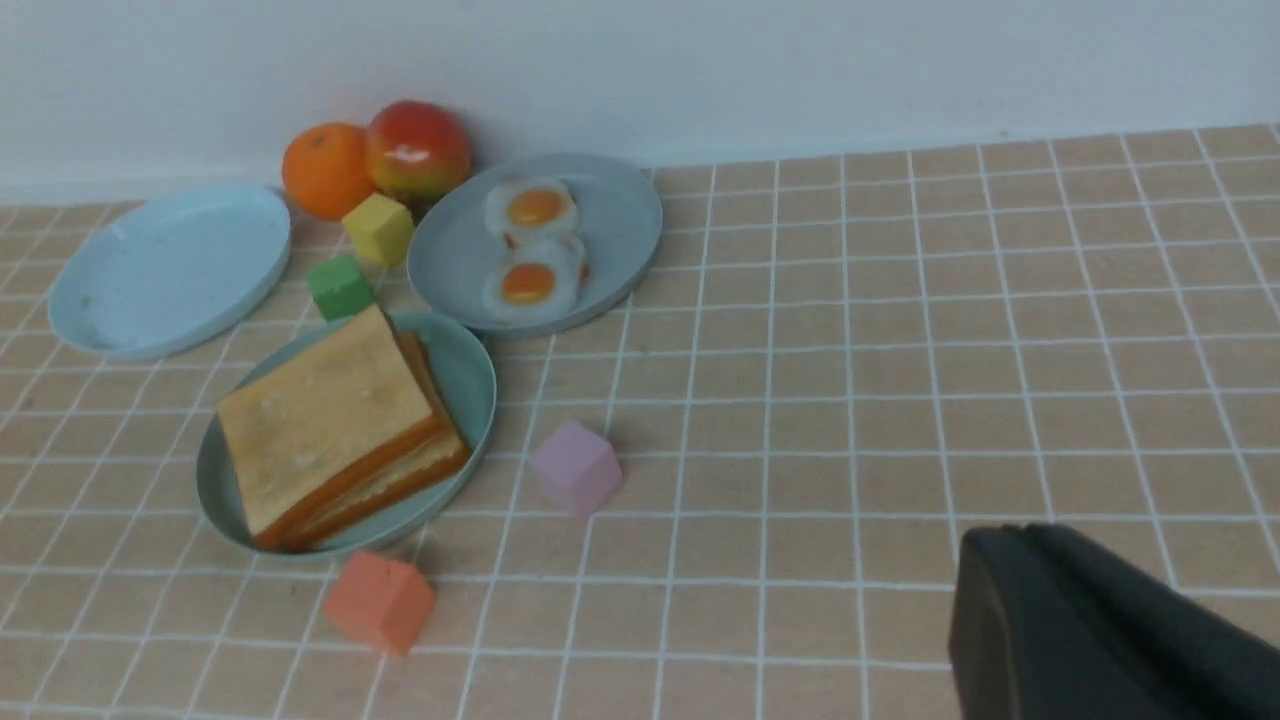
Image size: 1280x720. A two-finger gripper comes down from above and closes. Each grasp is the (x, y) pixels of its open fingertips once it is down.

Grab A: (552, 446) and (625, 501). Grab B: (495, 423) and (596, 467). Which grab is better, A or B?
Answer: A

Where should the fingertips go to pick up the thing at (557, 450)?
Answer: [[526, 454], [630, 517]]

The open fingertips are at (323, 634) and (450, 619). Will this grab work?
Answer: Yes

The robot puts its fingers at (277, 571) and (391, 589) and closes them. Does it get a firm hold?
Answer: No

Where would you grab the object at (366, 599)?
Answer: [[344, 679], [425, 552]]

